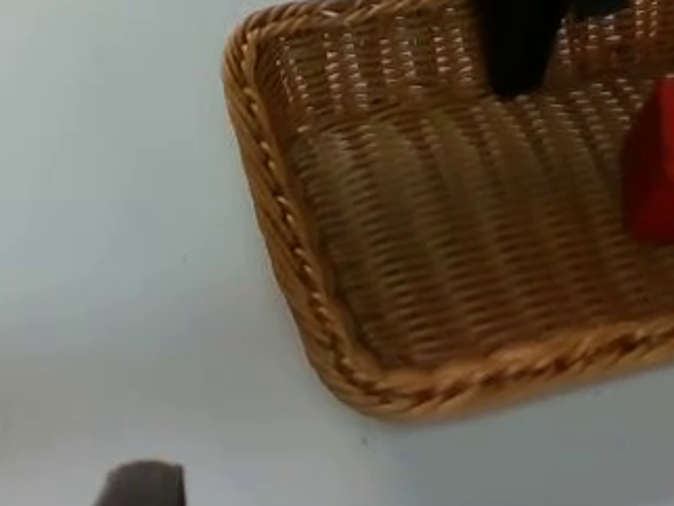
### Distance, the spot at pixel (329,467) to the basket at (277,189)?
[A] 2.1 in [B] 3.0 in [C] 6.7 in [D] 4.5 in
D

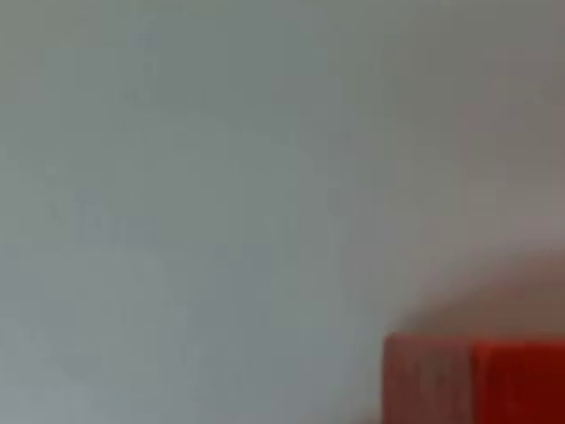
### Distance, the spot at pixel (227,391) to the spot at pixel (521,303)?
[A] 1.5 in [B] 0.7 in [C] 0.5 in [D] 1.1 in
A

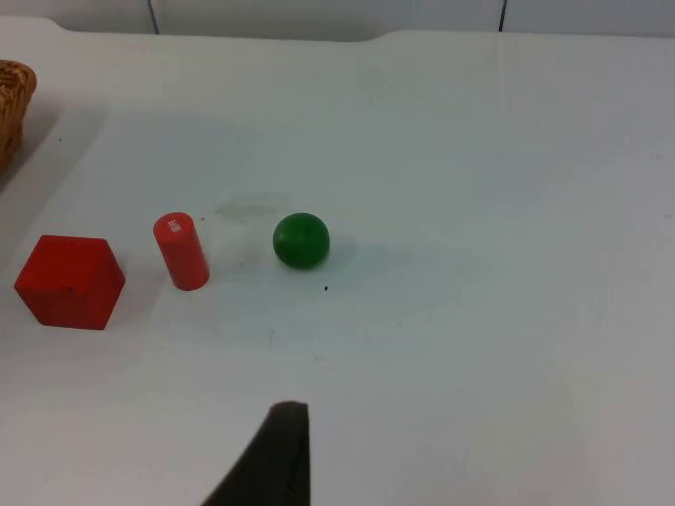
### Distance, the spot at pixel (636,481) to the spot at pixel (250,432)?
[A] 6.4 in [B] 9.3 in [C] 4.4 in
B

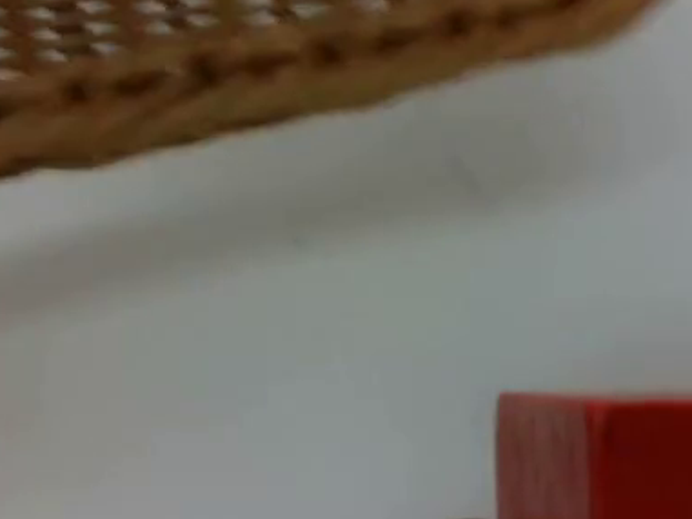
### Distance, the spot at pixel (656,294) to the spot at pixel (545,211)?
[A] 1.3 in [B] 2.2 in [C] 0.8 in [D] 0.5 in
B

